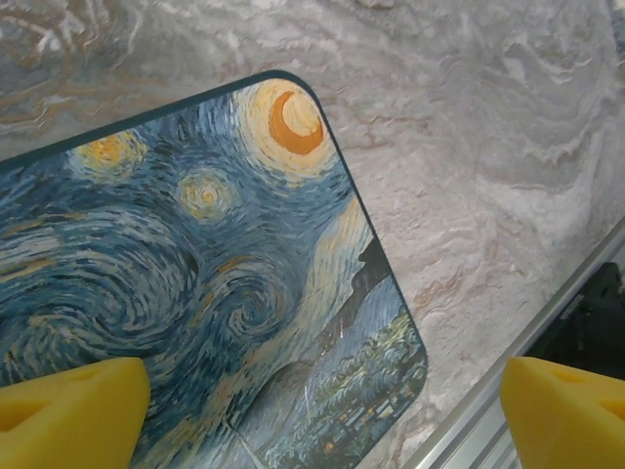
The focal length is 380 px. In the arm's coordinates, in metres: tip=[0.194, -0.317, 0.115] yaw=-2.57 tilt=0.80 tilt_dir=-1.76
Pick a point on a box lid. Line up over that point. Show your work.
Box lid: at (196, 283)
Going straight down, the gripper lands at: (272, 358)
Error right in the image ≈ -0.024 m
Error up in the image ≈ 0.022 m
Image right, in the arm's axes = (cos(yaw), sin(yaw)) = (cos(-2.57), sin(-2.57)) = (-0.841, -0.541)
Image up, in the arm's axes = (-sin(yaw), cos(yaw)) = (0.541, -0.841)
Move = error right × image right + error up × image up = -0.024 × (-0.841, -0.541) + 0.022 × (0.541, -0.841) = (0.032, -0.006) m
New position = tip + move = (0.194, -0.317) + (0.032, -0.006) = (0.226, -0.323) m
Distance to move = √(0.032² + (-0.006)²) = 0.033 m
Lined up before moving (within 0.02 m)? 0.033 ≥ 0.02, so no
